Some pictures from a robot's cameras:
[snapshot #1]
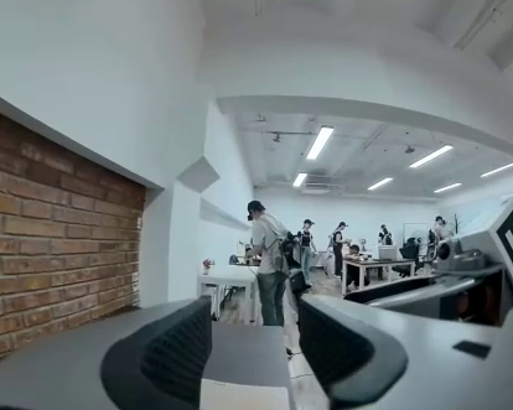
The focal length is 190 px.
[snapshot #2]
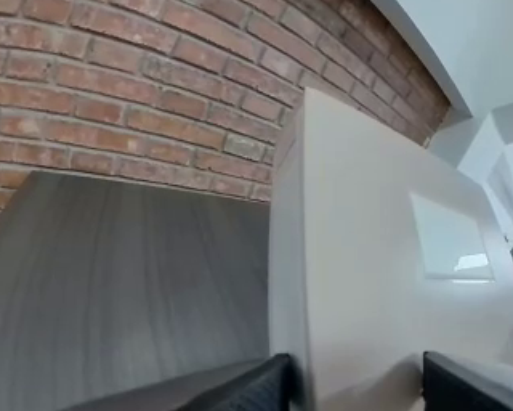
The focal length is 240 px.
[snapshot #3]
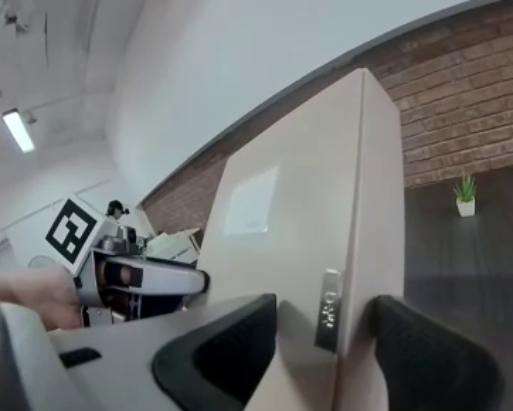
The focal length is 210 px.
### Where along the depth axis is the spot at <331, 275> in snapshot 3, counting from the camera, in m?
0.095 m

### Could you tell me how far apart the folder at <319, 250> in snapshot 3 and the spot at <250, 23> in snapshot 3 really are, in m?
1.262 m

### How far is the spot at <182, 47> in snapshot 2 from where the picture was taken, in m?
0.524 m

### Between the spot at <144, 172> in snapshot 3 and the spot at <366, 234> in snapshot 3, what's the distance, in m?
3.252 m

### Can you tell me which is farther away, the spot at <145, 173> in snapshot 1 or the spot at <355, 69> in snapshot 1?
the spot at <355, 69> in snapshot 1

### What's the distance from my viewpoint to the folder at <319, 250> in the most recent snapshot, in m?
0.103 m

